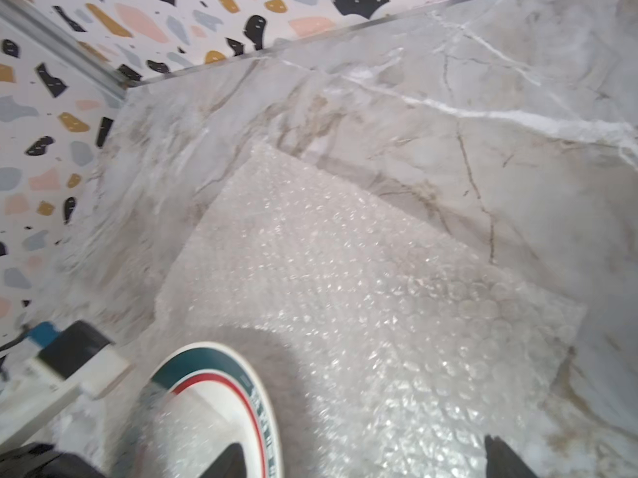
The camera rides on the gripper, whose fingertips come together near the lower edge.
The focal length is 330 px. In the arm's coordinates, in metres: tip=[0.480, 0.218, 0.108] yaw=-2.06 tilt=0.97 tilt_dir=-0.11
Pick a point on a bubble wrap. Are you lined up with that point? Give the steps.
Bubble wrap: at (403, 348)
Going straight down, the gripper lands at: (451, 445)
Gap right in the picture ≈ -0.023 m
Gap up in the picture ≈ 0.047 m
Picture right, in the arm's axes = (cos(yaw), sin(yaw)) = (cos(-2.06), sin(-2.06)) = (-0.470, -0.883)
Picture up, in the arm's axes = (-sin(yaw), cos(yaw)) = (0.883, -0.470)
Move = gap right · picture right + gap up · picture up = -0.023 · (-0.470, -0.883) + 0.047 · (0.883, -0.470) = (0.052, -0.002) m
Target = tip + move = (0.480, 0.218) + (0.052, -0.002) = (0.532, 0.216) m
Distance to move = √(0.052² + (-0.002)²) = 0.052 m
Lined up (within 0.02 m)? 0.052 ≥ 0.02, so no
